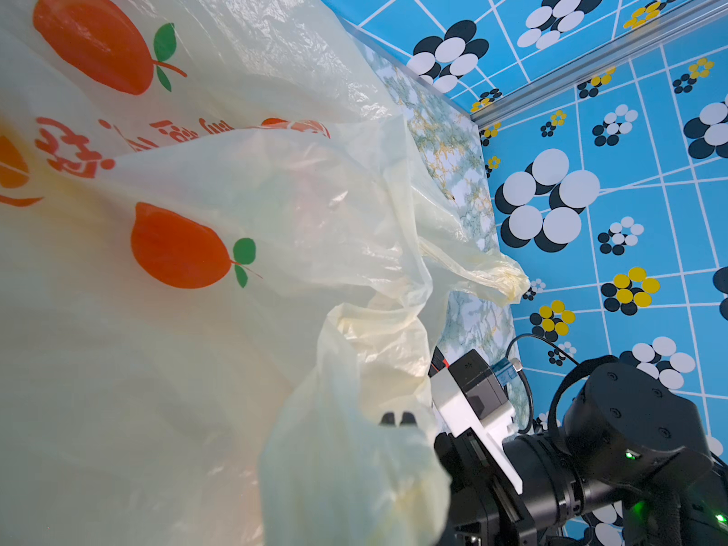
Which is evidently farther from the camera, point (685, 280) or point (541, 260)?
point (541, 260)

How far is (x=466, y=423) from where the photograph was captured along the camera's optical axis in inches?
8.26

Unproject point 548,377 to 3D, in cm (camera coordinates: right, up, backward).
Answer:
(43.6, -22.8, -68.9)

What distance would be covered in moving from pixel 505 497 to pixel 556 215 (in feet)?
2.003

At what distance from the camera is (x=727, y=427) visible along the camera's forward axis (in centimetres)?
49.3

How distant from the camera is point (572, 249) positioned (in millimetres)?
632

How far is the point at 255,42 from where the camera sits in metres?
0.195

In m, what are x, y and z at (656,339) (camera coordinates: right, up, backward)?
(0.572, -0.123, -0.548)

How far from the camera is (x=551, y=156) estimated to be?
25.22 inches

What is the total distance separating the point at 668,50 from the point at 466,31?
1.302 feet

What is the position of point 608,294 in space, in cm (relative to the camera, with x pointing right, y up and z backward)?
(51.5, -4.3, -59.6)

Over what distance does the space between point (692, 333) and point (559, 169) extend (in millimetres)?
385

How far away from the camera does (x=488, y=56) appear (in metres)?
0.532

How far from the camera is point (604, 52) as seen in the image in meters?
0.531

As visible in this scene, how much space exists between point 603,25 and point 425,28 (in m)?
0.336

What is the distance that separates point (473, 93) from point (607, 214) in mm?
374

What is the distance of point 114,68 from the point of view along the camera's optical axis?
7.97 inches

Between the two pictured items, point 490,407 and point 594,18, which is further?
point 594,18

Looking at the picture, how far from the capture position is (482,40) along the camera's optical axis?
0.495 meters

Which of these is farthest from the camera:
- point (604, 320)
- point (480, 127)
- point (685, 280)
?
point (480, 127)

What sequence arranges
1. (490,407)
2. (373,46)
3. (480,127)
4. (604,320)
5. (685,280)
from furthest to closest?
(480,127) > (604,320) > (685,280) > (373,46) > (490,407)

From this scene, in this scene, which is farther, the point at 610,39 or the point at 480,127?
the point at 480,127

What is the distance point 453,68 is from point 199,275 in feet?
1.880
